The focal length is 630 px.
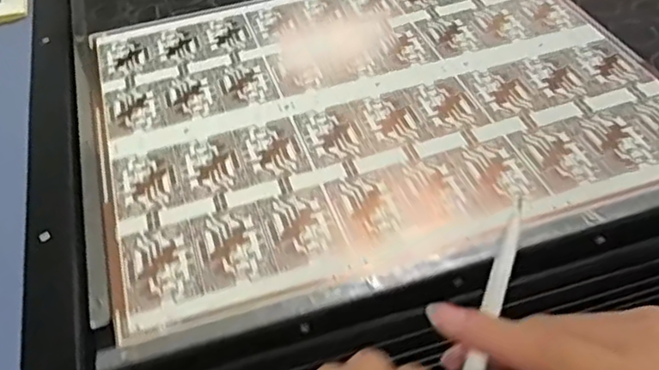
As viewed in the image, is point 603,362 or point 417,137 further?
point 417,137

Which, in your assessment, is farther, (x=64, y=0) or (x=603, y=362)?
(x=64, y=0)

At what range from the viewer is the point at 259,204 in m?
0.483

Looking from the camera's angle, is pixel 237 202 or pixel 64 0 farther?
pixel 64 0

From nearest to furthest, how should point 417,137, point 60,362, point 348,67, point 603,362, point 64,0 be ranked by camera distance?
point 603,362, point 60,362, point 417,137, point 348,67, point 64,0

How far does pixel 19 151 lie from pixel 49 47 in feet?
0.509

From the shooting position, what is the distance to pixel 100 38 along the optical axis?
63.8cm

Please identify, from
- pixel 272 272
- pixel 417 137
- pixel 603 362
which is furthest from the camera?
pixel 417 137

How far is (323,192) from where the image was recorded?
48.8cm

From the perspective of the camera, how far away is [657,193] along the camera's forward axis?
0.480m

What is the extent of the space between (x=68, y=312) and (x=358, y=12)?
0.416 m

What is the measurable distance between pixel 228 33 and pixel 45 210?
0.879ft

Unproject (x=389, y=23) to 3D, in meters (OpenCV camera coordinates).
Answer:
(0.061, -0.167, 0.637)

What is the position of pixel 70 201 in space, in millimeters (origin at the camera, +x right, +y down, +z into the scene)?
(-207, 13, 488)

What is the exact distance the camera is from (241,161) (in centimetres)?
51.5

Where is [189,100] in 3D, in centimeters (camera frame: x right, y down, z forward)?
(-13.0, -7.8, 56.8)

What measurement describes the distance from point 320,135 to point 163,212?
0.147 m

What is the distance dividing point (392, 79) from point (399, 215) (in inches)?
6.45

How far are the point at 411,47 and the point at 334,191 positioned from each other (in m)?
0.202

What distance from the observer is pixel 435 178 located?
499 mm

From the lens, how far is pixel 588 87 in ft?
1.872

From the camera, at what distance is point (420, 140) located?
1.732 feet

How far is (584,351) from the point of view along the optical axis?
26.2cm
